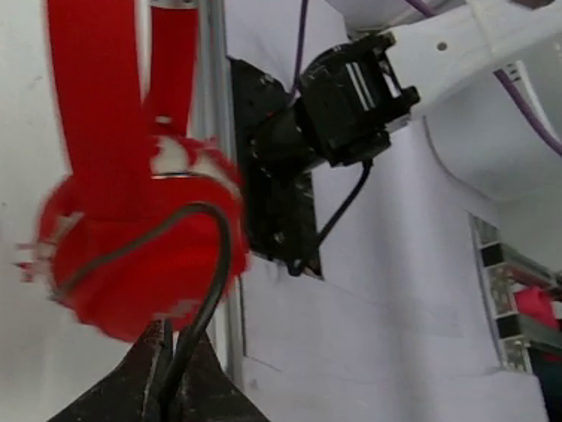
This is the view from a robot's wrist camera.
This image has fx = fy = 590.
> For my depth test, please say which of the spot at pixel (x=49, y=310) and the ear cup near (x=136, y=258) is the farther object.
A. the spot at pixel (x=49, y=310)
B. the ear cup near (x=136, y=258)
A.
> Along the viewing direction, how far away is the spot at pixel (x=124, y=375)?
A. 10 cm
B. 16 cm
A.
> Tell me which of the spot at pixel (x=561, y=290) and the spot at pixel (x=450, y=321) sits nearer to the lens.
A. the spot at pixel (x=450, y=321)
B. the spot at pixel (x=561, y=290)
A.
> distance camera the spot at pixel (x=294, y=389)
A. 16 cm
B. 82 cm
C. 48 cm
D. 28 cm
C.
